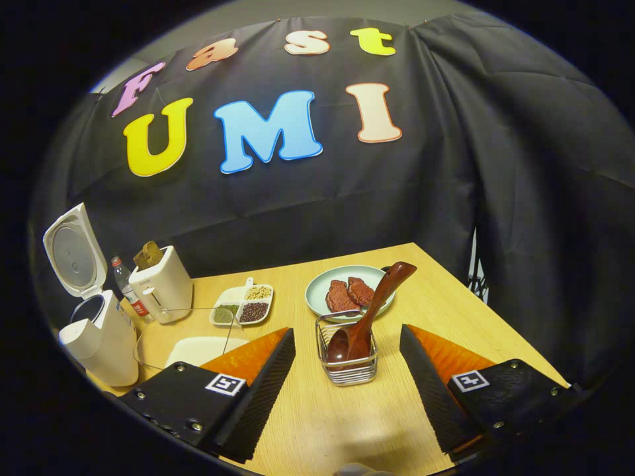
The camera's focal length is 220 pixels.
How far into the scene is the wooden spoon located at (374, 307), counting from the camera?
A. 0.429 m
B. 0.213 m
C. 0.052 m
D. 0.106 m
B.
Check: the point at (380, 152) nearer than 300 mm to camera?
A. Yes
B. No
B.
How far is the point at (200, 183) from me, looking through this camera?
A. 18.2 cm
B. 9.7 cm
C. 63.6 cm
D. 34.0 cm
C.
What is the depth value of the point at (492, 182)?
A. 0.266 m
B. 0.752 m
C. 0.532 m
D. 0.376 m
C.
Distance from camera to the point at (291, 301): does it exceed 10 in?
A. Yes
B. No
A.
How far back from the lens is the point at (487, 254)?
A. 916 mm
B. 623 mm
B.
